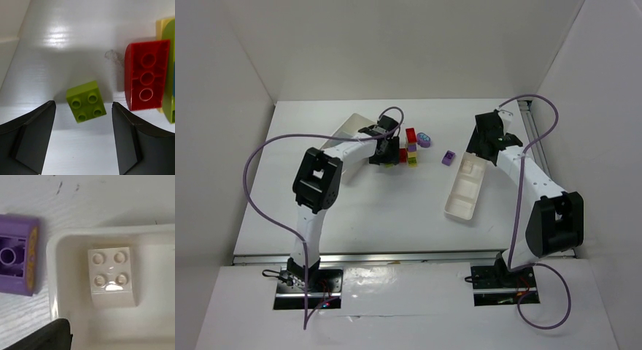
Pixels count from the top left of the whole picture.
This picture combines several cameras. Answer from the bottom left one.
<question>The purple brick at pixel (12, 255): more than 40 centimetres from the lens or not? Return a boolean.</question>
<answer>false</answer>
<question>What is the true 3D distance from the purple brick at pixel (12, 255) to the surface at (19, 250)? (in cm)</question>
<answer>1</answer>
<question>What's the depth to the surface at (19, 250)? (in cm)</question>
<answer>29</answer>
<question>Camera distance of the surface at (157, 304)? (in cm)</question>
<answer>28</answer>
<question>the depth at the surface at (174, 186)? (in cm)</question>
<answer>27</answer>
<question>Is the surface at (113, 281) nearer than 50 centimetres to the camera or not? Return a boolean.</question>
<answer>true</answer>
